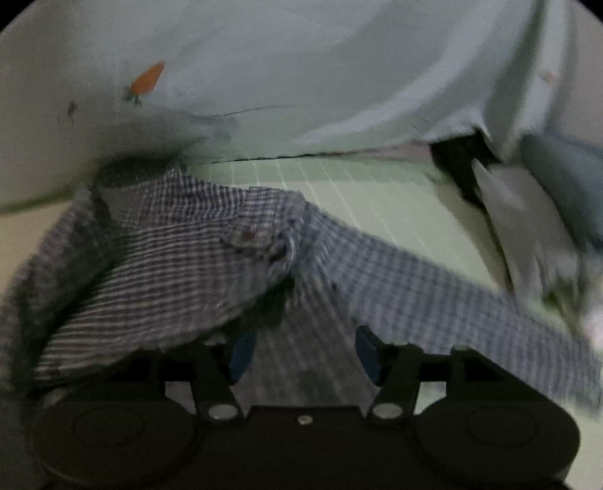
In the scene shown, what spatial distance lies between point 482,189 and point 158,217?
0.401 metres

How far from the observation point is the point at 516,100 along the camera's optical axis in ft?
0.987

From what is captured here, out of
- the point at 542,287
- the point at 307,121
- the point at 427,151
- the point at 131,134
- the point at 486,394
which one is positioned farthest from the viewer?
the point at 427,151

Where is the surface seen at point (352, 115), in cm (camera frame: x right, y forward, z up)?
(7.1, 40.5, 23.3)

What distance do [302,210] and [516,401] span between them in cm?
25.9

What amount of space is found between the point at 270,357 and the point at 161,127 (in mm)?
342

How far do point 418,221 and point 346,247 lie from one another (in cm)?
13.9

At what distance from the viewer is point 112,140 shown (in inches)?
12.14

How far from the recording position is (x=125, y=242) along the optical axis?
23.3 centimetres

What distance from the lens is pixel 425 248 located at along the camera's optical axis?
0.317 metres

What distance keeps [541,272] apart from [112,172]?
23.07 inches

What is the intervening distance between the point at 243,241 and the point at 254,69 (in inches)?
9.13

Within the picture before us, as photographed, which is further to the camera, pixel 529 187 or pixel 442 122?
pixel 442 122

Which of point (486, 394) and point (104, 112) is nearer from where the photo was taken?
point (486, 394)

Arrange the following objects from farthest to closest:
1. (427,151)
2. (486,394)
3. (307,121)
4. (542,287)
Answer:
1. (427,151)
2. (307,121)
3. (542,287)
4. (486,394)

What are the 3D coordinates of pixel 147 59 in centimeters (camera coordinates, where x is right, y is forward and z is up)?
(-19.1, 23.1, 24.1)

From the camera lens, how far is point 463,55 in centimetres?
27.8

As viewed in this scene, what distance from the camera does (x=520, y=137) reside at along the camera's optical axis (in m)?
0.340

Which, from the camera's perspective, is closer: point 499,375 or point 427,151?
point 499,375

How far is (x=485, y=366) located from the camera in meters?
0.073

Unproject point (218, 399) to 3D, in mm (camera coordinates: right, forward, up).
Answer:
(-22, 60, -33)

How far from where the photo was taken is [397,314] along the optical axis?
0.758 ft

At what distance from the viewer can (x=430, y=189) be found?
1.396ft
